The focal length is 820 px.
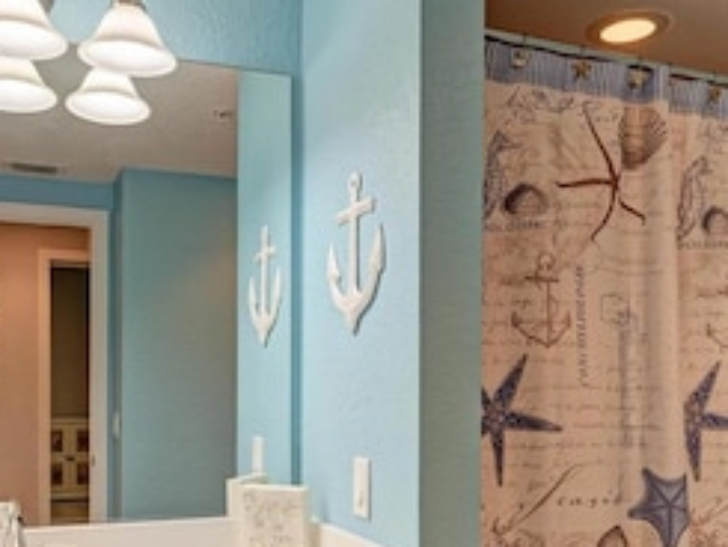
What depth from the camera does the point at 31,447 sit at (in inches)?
68.6

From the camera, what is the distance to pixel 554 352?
1.73 metres

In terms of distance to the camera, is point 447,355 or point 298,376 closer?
point 447,355

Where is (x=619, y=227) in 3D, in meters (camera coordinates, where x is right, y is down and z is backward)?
(0.54, -0.09, -1.82)

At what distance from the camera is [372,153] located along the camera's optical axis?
1646 mm

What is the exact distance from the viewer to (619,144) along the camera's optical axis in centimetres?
184

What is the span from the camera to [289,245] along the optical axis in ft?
6.43

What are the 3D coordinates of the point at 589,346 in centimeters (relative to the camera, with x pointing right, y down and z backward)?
(47, 16, -176)

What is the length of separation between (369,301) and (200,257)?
1.88 feet

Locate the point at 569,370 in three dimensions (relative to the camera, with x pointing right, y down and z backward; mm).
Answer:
(428, 212, -1734)

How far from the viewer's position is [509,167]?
1746mm

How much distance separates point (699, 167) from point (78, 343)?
147 centimetres

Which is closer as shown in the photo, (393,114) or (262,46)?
(393,114)

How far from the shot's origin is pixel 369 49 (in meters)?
1.70

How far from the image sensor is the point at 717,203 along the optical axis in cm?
196

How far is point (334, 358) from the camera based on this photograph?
174cm

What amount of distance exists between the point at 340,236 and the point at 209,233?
0.42 m

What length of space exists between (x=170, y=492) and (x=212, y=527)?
0.13 metres

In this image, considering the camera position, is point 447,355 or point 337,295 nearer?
point 447,355

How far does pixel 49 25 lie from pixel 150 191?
1.41ft

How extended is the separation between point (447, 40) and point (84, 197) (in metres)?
0.90
